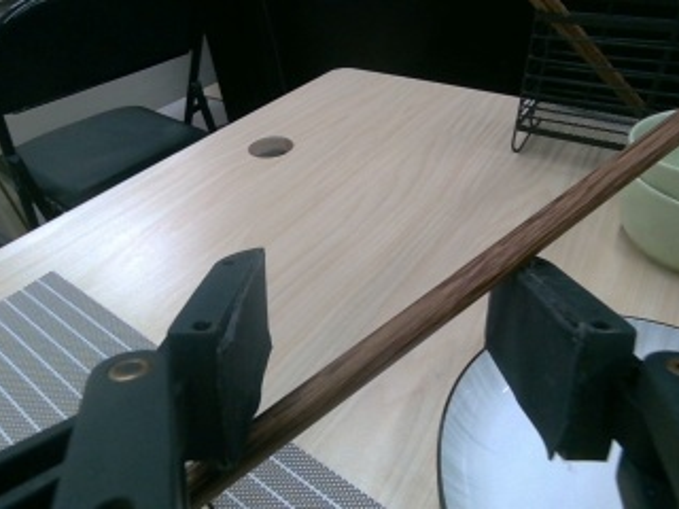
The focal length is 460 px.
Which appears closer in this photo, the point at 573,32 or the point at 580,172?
the point at 573,32

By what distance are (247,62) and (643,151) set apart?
5.107 ft

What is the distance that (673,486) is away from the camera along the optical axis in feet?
0.173

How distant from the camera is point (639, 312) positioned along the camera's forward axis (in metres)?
0.297

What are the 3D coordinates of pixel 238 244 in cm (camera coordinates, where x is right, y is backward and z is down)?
(-8.2, -37.3, -0.8)

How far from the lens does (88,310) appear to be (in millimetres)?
325

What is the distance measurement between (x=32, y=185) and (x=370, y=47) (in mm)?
926

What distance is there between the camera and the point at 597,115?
0.490 m

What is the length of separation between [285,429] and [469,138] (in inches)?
18.32

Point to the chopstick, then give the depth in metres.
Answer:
(476, 281), 0.085 metres

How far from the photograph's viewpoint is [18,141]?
1.295 meters

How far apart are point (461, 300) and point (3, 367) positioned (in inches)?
12.64

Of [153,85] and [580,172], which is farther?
[153,85]

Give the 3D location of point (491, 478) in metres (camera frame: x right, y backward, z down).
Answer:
(0.069, -0.209, 0.102)

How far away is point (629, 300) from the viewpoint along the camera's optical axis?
0.306m

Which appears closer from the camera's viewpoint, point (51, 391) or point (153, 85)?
point (51, 391)

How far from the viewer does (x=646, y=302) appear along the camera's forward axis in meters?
0.303

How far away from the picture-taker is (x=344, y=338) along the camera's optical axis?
0.963 ft
